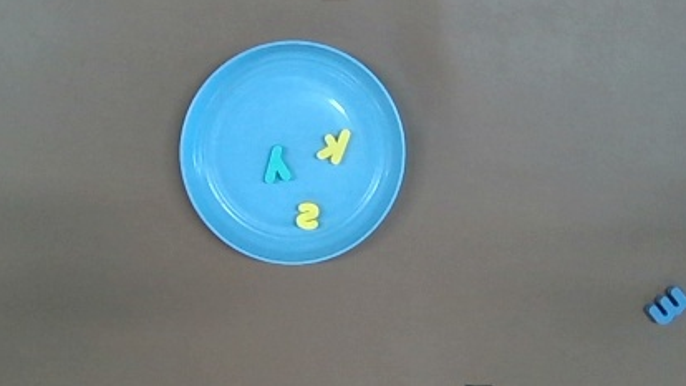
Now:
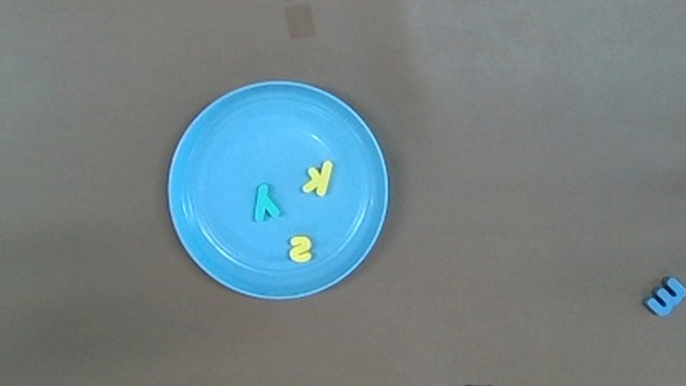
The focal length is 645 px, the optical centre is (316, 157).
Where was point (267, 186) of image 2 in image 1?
[281, 148]
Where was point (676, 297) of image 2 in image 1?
[678, 307]
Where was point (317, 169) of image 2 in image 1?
[334, 137]
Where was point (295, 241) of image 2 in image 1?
[304, 207]
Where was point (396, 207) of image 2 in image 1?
[410, 185]
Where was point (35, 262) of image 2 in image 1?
[35, 200]
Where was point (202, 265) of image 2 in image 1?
[207, 221]
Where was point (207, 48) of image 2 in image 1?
[237, 0]
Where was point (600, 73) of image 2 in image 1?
[631, 73]
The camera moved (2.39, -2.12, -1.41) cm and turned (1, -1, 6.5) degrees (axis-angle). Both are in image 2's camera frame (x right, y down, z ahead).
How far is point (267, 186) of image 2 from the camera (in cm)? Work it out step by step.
In image 1: (281, 148)
Lens distortion: small
Without the rotation = (281, 148) rotated by (-1, 1, -6.5) degrees = (292, 163)
Disparity in x = 292 - 267 = 25 px
Pixels from centre = 292 - 316 = -24 px
Depth = (focal length · move right - pixels from centre · move ahead) / disparity = (645 · 2.39 - (-24) · (-1.41)) / 25 = (1541.55 - 33.84) / 25 = 1507.71 / 25 = 60.3 cm
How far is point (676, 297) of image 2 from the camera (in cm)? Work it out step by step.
In image 1: (678, 307)
Lens distortion: small
Without the rotation = (678, 307) rotated by (-1, 1, -6.5) degrees = (710, 277)
Disparity in x = 710 - 676 = 34 px
Pixels from centre = 710 - 316 = 394 px
Depth = (focal length · move right - pixels from centre · move ahead) / disparity = (645 · 2.39 - 394 · (-1.41)) / 34 = (1541.55 - (-555.54)) / 34 = 2097.09 / 34 = 61.7 cm
